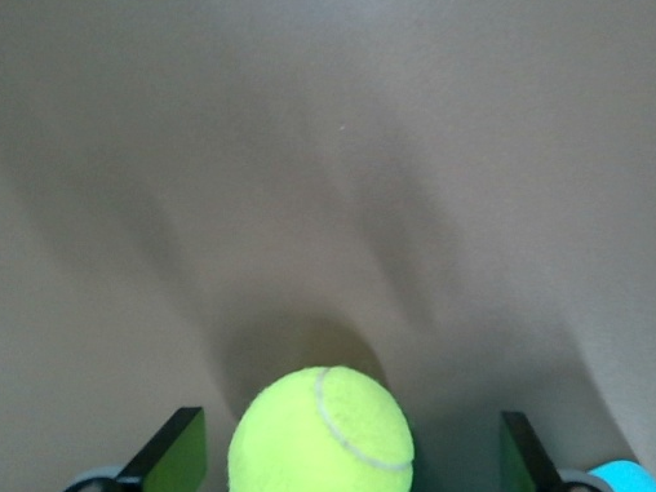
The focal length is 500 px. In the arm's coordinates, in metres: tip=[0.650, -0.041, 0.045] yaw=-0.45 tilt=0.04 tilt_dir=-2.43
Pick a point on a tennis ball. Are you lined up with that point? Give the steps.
Tennis ball: pixel (322, 456)
Spot straight below the gripper: (356, 422)
Gap right in the image: about -0.009 m
Gap up in the image: about -0.001 m
Image right, in the arm's axes = (cos(yaw), sin(yaw)) = (cos(-0.45), sin(-0.45)) = (0.900, -0.435)
Image up, in the arm's axes = (-sin(yaw), cos(yaw)) = (0.435, 0.900)
Move = gap right * image right + gap up * image up = -0.009 * (0.900, -0.435) + (-0.001) * (0.435, 0.900) = (-0.009, 0.003) m
New position = tip + move = (0.650, -0.041) + (-0.009, 0.003) = (0.641, -0.038) m
Distance to move = sqrt((-0.009)^2 + 0.003^2) = 0.009 m
Lined up (within 0.02 m)? 0.009 < 0.02, so yes
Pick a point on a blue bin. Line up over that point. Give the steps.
Blue bin: pixel (626, 486)
Spot straight below the gripper: (356, 422)
Gap right in the image: about 0.105 m
Gap up in the image: about -0.044 m
Image right, in the arm's axes = (cos(yaw), sin(yaw)) = (cos(-0.45), sin(-0.45)) = (0.900, -0.435)
Image up, in the arm's axes = (-sin(yaw), cos(yaw)) = (0.435, 0.900)
Move = gap right * image right + gap up * image up = 0.105 * (0.900, -0.435) + (-0.044) * (0.435, 0.900) = (0.075, -0.085) m
New position = tip + move = (0.650, -0.041) + (0.075, -0.085) = (0.725, -0.126) m
Distance to move = sqrt(0.075^2 + (-0.085)^2) = 0.113 m
Already lined up (within 0.02 m)? 0.113 >= 0.02, so no
